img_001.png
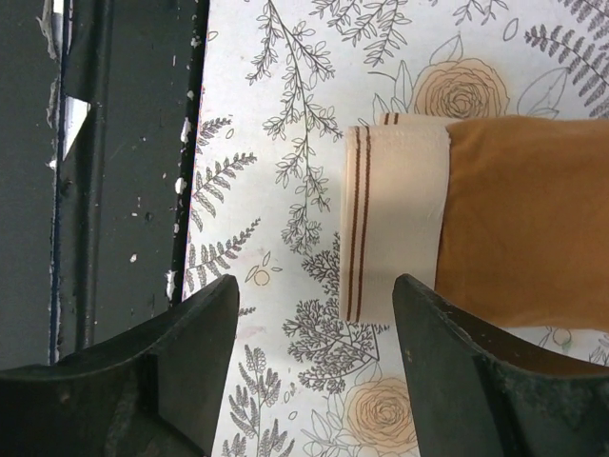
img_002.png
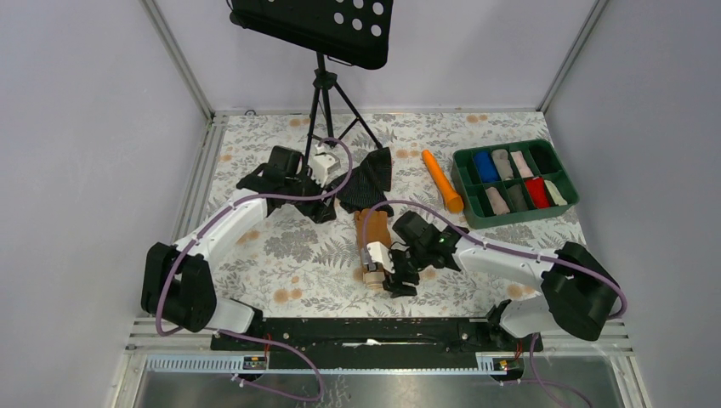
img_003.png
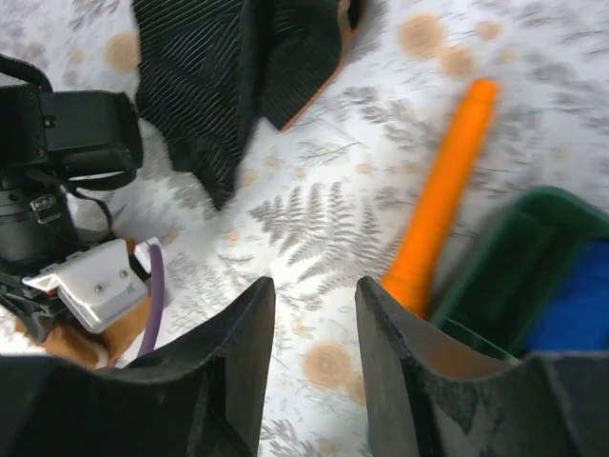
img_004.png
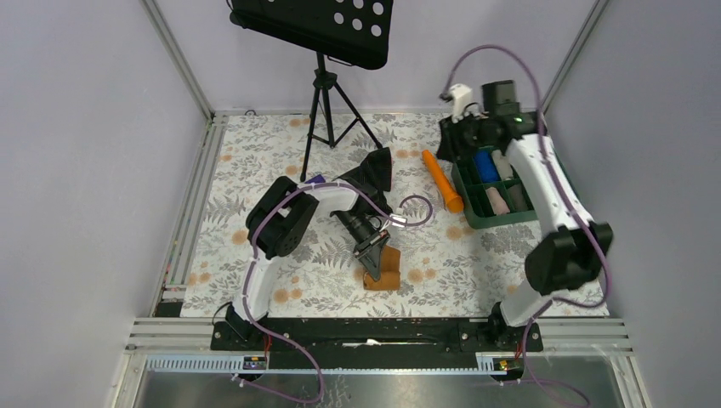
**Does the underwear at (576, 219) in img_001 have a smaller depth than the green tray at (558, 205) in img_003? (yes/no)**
yes

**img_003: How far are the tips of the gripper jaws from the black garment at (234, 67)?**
about 28.2 cm

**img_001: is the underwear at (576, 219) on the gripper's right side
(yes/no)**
yes

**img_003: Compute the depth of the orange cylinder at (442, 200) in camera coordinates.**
about 33.9 cm

